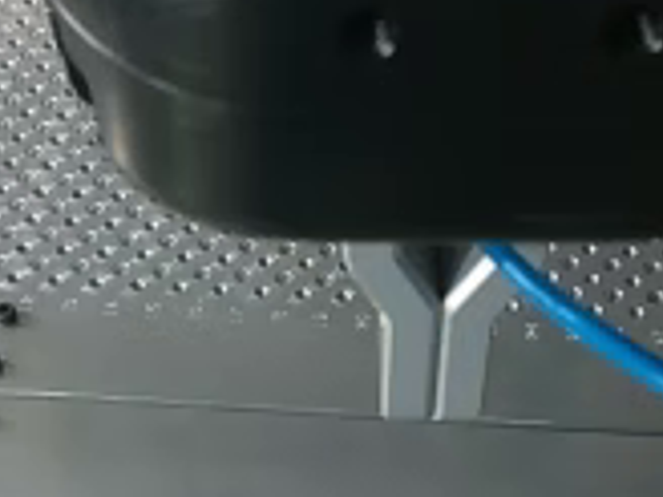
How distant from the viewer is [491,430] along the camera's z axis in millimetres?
537

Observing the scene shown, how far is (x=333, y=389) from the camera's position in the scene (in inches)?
21.71

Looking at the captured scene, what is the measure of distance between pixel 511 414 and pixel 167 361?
0.519 ft

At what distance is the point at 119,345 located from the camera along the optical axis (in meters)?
0.569

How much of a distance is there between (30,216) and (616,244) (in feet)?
0.972

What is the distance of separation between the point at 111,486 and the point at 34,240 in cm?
15.7

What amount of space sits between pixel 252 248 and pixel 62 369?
4.51 inches

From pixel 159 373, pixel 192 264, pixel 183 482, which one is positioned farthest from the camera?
pixel 192 264

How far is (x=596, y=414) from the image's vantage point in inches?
21.43

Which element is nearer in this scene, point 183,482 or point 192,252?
point 183,482

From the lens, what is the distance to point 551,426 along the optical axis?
539 millimetres

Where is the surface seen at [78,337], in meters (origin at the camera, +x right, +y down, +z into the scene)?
(-0.118, 0.042, 0.571)

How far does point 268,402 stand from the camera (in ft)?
1.791

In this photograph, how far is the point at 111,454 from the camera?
0.525 m

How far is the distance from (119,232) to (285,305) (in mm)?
97

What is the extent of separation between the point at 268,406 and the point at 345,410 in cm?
3.4

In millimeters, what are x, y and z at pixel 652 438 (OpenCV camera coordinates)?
(141, 84, 535)

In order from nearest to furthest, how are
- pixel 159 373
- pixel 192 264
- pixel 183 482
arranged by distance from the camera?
pixel 183 482 → pixel 159 373 → pixel 192 264

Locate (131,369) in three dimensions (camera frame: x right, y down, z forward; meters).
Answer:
(-0.091, 0.055, 0.559)

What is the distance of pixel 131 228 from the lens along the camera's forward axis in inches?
24.54

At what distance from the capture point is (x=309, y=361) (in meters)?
0.563
